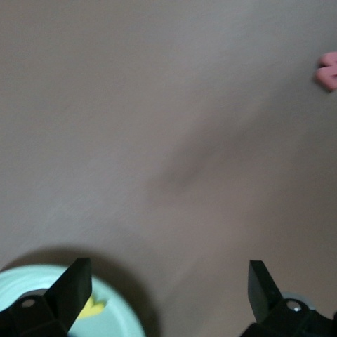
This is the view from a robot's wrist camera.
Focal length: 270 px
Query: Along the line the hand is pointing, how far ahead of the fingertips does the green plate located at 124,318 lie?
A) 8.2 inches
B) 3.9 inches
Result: B)
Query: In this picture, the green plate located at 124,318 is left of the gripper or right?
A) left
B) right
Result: A)
